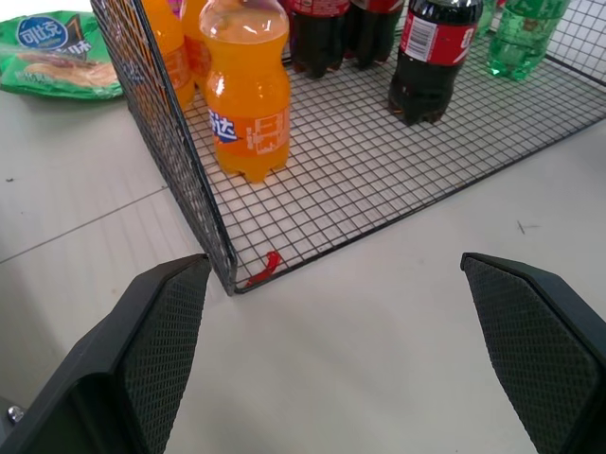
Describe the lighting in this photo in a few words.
Bright enough to see clearly

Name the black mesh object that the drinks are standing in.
A wire basket

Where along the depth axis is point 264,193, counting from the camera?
roughly 308 millimetres

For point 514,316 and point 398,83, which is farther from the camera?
point 398,83

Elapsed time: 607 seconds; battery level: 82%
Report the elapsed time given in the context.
607 seconds

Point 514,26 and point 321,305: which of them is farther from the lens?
point 514,26

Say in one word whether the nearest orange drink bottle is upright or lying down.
Upright

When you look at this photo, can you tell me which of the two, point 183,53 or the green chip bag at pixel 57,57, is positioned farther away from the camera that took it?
the green chip bag at pixel 57,57

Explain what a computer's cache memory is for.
Cache memory keeps frequently used data close to the processor so it can be reached quickly.

